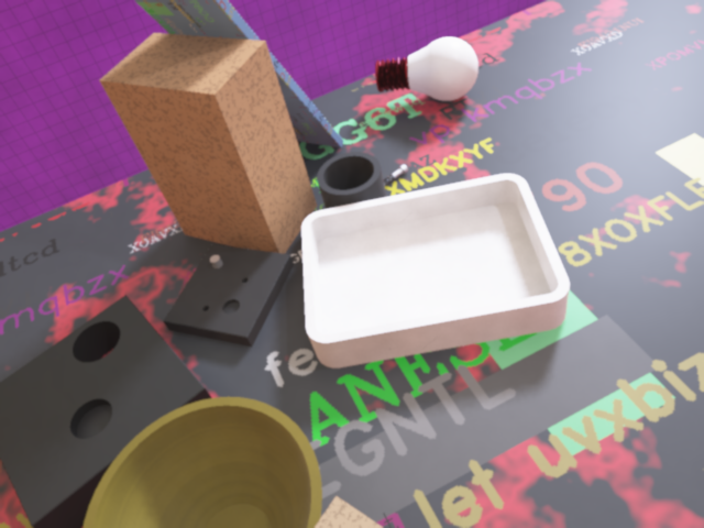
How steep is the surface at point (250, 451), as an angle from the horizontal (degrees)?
55°
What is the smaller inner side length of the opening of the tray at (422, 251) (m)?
0.094 metres
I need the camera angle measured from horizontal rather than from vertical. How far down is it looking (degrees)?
47°
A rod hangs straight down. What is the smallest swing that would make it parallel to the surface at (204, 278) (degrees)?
90°
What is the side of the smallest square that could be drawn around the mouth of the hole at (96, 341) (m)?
0.029 metres
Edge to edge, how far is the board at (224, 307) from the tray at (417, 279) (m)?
0.012 metres
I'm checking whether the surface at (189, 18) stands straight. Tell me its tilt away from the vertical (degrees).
26°
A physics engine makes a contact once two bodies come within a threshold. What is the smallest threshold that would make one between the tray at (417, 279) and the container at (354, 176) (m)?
0.004 metres
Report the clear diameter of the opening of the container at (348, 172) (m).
0.035 metres
